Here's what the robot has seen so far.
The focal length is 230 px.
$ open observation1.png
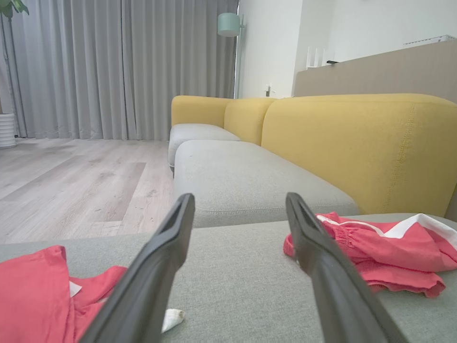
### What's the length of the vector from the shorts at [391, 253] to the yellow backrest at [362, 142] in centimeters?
59.0

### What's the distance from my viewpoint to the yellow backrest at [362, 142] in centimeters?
76.8

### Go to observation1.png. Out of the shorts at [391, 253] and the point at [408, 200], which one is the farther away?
point at [408, 200]

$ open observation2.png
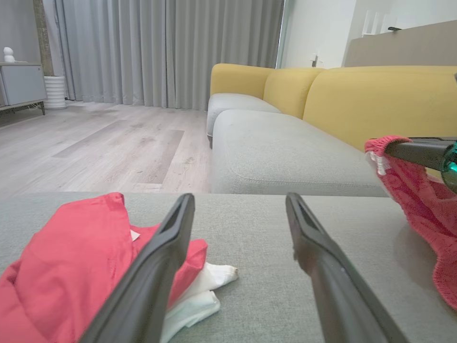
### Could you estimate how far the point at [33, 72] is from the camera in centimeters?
221.2

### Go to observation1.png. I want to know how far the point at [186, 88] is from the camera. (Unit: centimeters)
345.3

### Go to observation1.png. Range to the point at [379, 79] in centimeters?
107.4

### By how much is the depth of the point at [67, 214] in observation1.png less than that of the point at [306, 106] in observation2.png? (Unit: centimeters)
35.2

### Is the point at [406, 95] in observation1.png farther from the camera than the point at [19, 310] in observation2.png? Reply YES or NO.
YES

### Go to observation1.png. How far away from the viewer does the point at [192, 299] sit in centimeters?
25.4

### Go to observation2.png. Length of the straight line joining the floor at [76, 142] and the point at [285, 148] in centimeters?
162.2

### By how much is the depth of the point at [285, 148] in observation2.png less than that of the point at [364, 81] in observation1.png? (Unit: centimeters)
42.3

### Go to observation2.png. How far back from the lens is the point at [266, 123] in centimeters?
108.5

